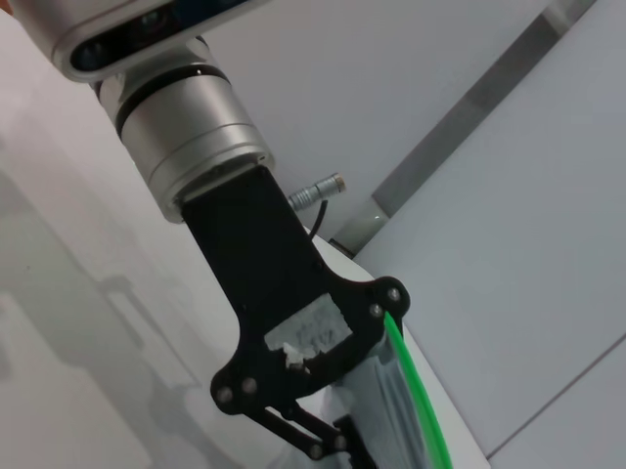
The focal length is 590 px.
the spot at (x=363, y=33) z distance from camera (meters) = 0.770
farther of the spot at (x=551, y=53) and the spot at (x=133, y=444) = spot at (x=551, y=53)
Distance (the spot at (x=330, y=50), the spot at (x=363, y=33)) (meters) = 0.049
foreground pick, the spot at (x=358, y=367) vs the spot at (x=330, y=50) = spot at (x=358, y=367)
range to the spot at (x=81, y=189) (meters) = 0.346
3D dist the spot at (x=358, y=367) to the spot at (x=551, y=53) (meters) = 0.750
